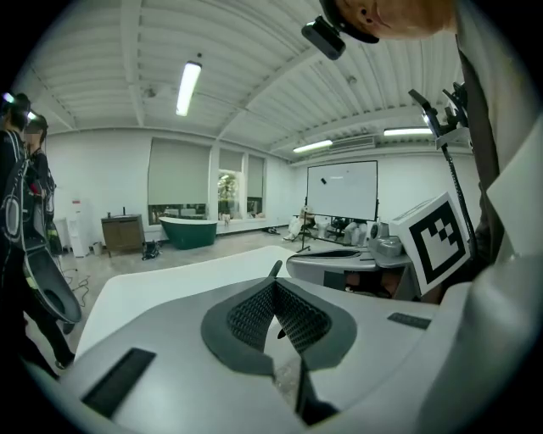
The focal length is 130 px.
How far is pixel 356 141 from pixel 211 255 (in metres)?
4.350

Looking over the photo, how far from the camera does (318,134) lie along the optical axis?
2.715 meters

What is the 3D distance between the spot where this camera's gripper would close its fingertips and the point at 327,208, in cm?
223.2

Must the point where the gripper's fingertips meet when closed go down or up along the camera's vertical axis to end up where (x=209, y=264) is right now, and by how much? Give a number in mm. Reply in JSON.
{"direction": "down", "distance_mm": 326}

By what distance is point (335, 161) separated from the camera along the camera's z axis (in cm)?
405.5

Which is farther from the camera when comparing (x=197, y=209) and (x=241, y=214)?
(x=241, y=214)

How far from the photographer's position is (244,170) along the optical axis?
387.7cm

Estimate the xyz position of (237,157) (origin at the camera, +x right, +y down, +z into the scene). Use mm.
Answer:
(-1141, -1814, 3702)

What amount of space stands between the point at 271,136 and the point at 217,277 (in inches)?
149.72

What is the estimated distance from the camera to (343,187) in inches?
75.16

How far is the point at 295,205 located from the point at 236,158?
3.006 m

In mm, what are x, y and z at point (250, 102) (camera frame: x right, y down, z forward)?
(-395, -1919, 1751)

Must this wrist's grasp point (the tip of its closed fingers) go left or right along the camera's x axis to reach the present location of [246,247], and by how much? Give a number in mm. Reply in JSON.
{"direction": "left", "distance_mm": 643}

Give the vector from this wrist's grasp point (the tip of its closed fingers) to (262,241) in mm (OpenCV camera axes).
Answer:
(-310, 631, 3255)

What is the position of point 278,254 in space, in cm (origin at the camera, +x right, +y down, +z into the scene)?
(4.6, 38.0, 120.8)

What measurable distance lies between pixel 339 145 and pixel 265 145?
7.511 feet

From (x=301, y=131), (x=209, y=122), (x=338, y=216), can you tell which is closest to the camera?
(x=338, y=216)

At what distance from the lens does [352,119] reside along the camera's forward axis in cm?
205.4

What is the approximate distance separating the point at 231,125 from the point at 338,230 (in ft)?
12.893

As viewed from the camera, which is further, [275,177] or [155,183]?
[275,177]

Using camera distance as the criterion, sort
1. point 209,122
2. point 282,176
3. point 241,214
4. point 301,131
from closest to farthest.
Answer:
point 209,122
point 301,131
point 241,214
point 282,176

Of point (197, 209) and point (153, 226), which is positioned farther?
point (197, 209)

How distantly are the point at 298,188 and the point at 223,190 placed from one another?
2970 mm

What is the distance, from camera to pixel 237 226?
383.5cm

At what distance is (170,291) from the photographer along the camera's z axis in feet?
2.001

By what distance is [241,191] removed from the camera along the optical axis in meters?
3.950

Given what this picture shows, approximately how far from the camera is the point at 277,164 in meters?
4.605
